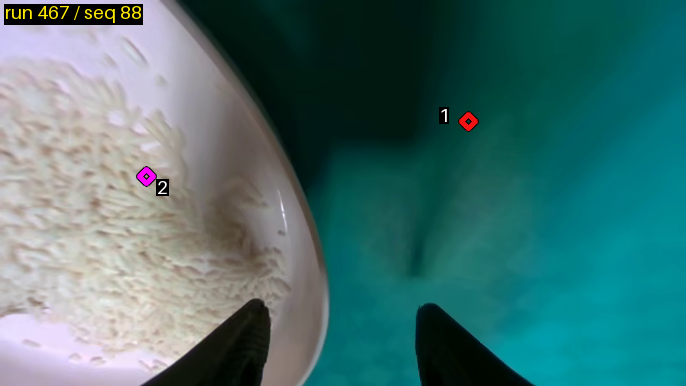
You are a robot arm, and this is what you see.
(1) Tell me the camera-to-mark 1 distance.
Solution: The depth is 81 mm.
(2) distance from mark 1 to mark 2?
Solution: roughly 80 mm
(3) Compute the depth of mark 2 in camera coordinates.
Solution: Somewhere near 88 mm.
